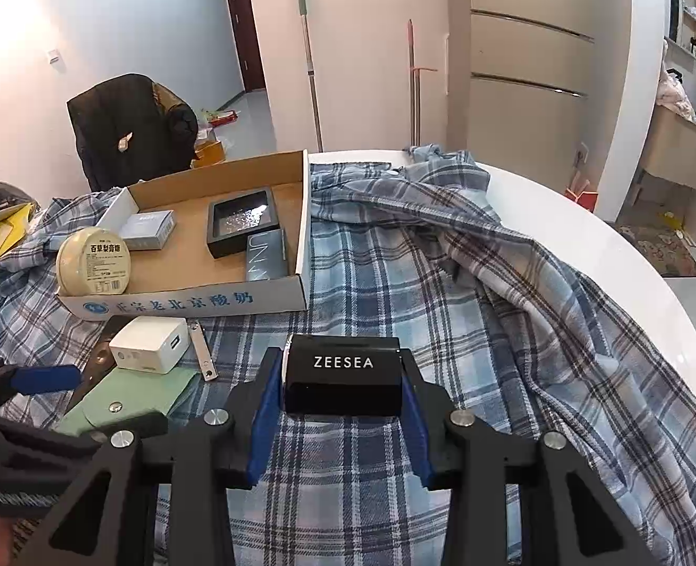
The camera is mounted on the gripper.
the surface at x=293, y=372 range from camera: 10 centimetres
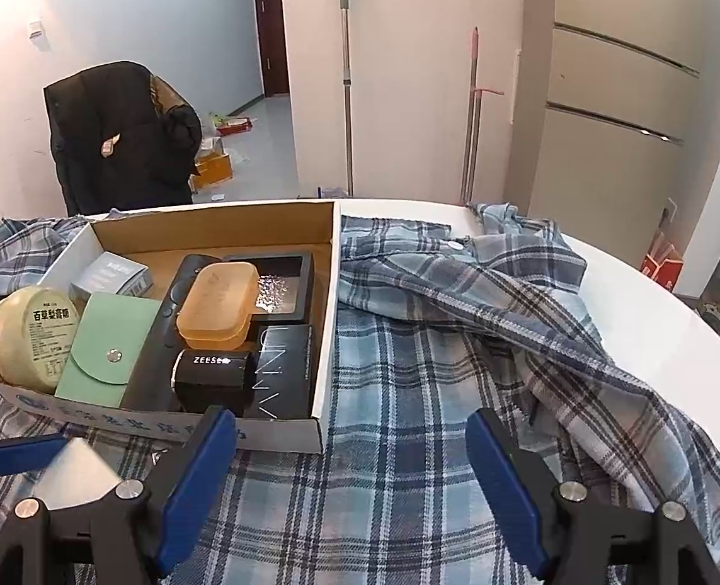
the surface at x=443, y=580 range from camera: 13 centimetres
